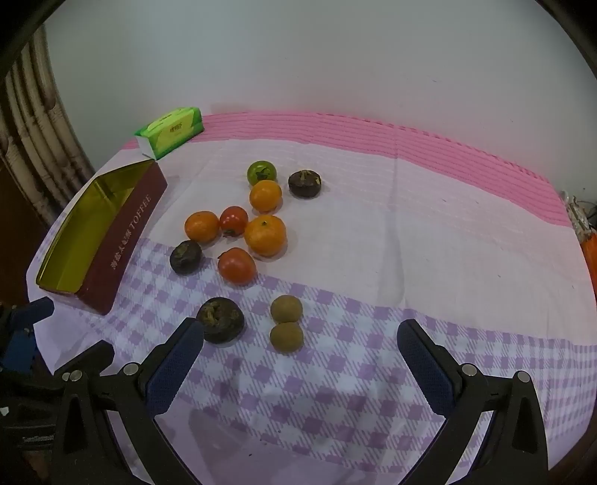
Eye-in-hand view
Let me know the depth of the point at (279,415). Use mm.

142 millimetres.

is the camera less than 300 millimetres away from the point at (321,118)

No.

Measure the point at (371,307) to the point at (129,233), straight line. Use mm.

293 millimetres.

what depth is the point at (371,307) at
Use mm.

189 millimetres.

